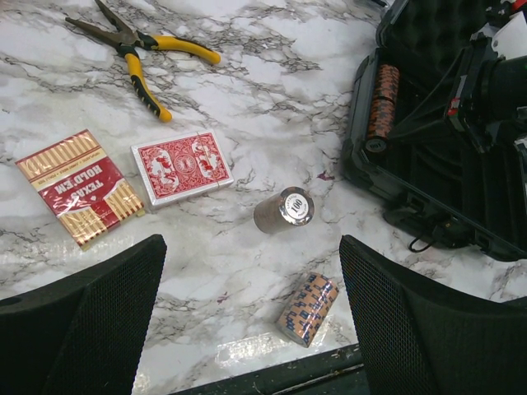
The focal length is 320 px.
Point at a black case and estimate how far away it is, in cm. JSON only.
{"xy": [450, 195], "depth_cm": 48.8}
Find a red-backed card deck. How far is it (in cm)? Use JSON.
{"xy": [179, 168], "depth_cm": 33.1}
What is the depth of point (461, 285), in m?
0.479
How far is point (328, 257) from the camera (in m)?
0.397
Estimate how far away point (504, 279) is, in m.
0.521
